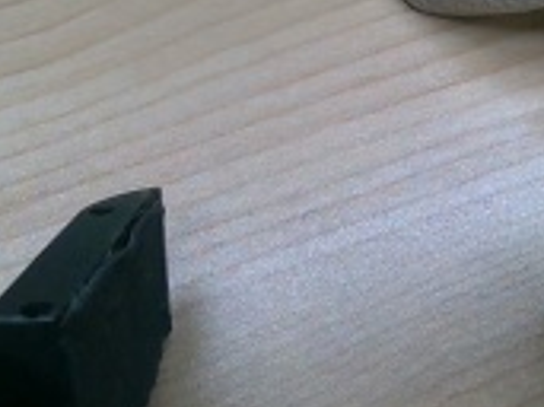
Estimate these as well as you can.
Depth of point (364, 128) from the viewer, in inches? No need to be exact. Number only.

5

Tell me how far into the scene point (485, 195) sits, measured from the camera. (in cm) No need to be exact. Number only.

12

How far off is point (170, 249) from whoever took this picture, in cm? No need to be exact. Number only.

11

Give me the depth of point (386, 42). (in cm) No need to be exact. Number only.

13

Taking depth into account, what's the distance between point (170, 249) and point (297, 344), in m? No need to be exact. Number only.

0.03

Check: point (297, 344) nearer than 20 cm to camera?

yes

